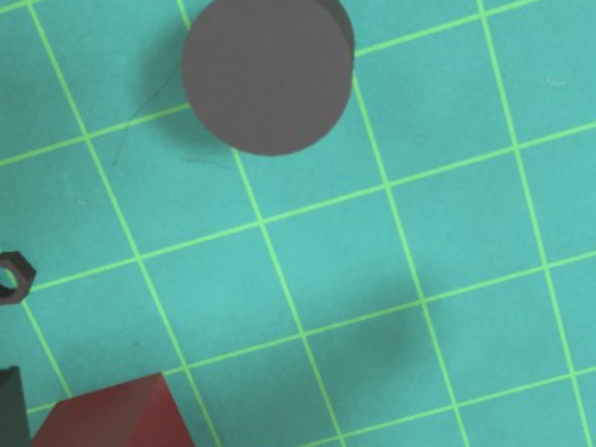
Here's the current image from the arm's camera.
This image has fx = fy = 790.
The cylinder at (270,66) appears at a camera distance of 116 millimeters.
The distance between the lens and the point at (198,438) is 180 millimeters.
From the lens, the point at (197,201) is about 161 millimeters away.
